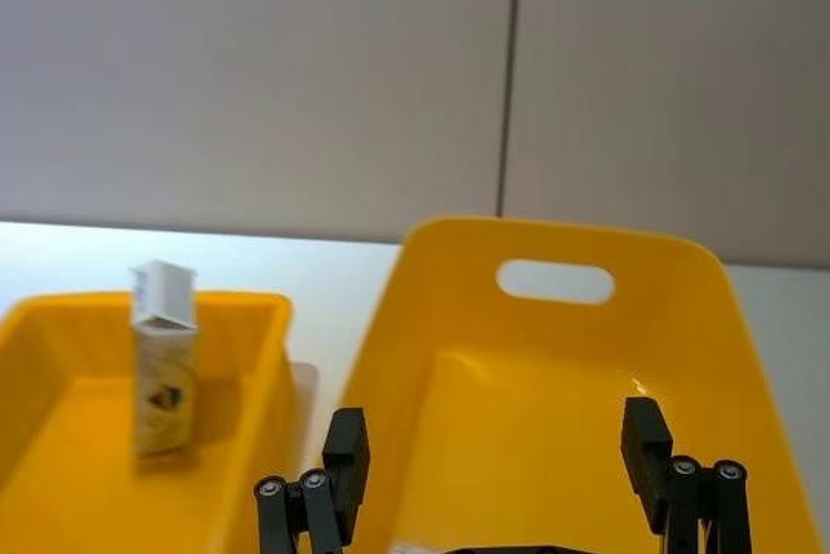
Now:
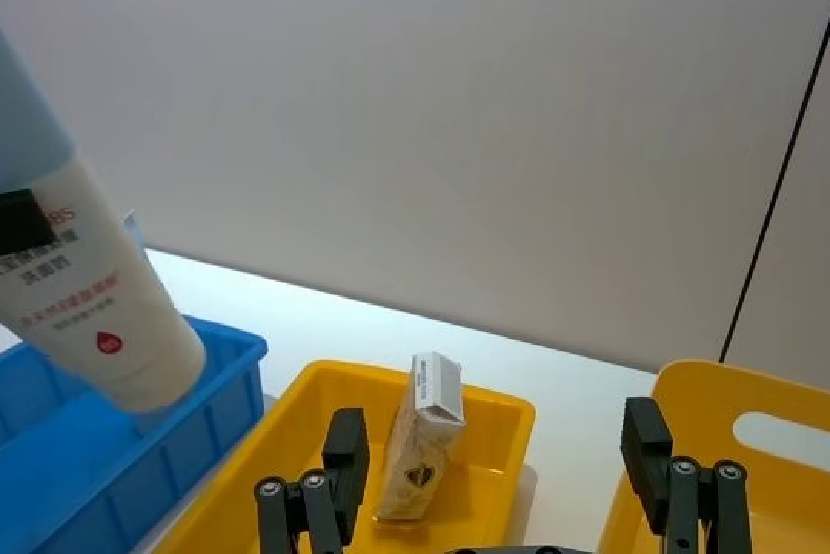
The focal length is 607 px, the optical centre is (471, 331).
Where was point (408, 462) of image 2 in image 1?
[145, 386]
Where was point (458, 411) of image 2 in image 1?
[188, 318]
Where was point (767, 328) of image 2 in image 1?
[530, 181]
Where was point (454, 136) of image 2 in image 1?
[146, 9]
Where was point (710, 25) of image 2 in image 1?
out of view
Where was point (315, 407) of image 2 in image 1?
[41, 352]
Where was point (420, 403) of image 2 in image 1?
[137, 318]
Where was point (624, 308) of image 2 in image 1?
[390, 184]
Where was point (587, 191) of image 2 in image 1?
[317, 59]
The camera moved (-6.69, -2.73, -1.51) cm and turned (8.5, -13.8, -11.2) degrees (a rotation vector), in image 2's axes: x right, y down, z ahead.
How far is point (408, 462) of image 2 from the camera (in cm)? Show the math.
In image 1: (145, 386)
Lens distortion: small
Corrected for the turn = (145, 386) rotated by (-8.5, 13.8, 11.2) degrees = (298, 422)
Shift in x = 298 - 408 = -110 px
Pixels from centre = 298 - 471 = -173 px
Depth = (focal length × move right - pixels from centre × move ahead) / shift = (607 × (-6.69) - (-173) × (-1.51)) / (-110) = (-4060.83 - 261.23) / (-110) = -4322.06 / (-110) = 39.3 cm
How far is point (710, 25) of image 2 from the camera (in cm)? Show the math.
In image 1: out of view, so can't triangulate
Depth by eye ≈ 43.0 cm
